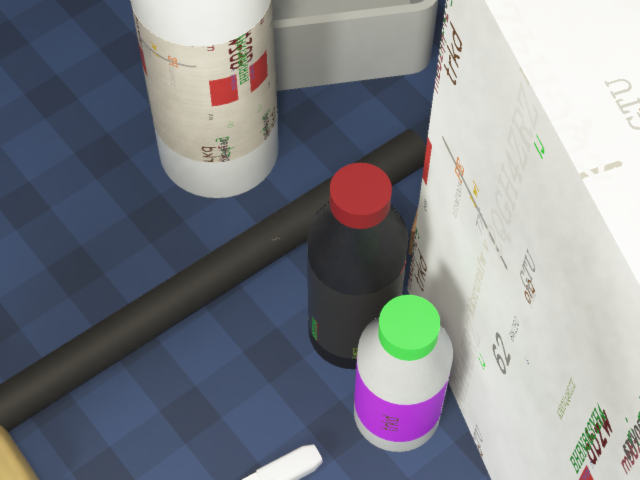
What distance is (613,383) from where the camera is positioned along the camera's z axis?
493 mm

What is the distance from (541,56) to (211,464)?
33.5cm

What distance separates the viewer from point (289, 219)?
2.529ft

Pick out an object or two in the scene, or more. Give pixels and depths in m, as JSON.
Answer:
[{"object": "bottle", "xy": [402, 375], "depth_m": 0.650}]

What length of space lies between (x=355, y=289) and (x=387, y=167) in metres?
0.146

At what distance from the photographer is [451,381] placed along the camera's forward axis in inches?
29.05

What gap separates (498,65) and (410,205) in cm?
29.9

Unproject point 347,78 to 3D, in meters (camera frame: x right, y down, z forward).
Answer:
(0.018, -0.106, 0.850)

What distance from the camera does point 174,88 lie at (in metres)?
0.716

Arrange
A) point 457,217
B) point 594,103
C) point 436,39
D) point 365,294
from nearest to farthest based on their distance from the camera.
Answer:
1. point 594,103
2. point 457,217
3. point 365,294
4. point 436,39

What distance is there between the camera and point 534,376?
586 millimetres

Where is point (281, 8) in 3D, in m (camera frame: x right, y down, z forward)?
(-0.026, -0.157, 0.880)

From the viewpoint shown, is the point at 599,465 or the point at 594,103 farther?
the point at 599,465

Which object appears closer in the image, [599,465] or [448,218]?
[599,465]

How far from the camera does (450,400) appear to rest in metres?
0.741

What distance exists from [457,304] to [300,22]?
8.74 inches

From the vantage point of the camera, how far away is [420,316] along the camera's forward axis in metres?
0.641

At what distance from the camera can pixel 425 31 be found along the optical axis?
32.39 inches
